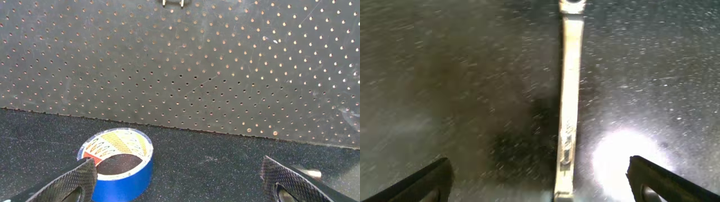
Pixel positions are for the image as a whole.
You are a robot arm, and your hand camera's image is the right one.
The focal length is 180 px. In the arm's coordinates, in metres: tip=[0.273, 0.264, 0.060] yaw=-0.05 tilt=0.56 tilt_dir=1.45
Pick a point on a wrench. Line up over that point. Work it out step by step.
Wrench: at (569, 101)
Going straight down, the gripper lands at: (537, 150)
Gap right in the picture: about 0.025 m
Gap up in the picture: about 0.040 m
Picture right, in the arm's axes = (cos(yaw), sin(yaw)) = (cos(-0.05), sin(-0.05)) = (0.999, -0.050)
Picture up, in the arm's axes = (-sin(yaw), cos(yaw)) = (0.050, 0.999)
Move = gap right * picture right + gap up * picture up = 0.025 * (0.999, -0.050) + 0.040 * (0.050, 0.999) = (0.027, 0.039) m
New position = tip + move = (0.273, 0.264) + (0.027, 0.039) = (0.300, 0.303) m
Length of the move = sqrt(0.027^2 + 0.039^2) = 0.047 m
Lined up before the move (within 0.02 m)? 0.047 >= 0.02, so no
